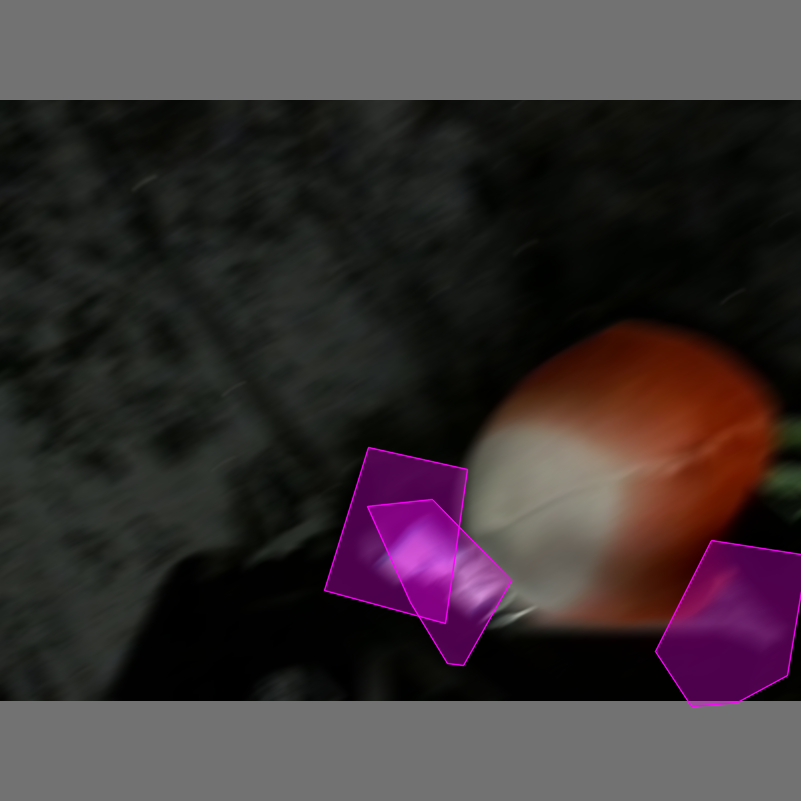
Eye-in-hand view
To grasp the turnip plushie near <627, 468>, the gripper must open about 0.061m.
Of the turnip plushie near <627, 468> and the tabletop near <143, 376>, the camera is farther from the tabletop.
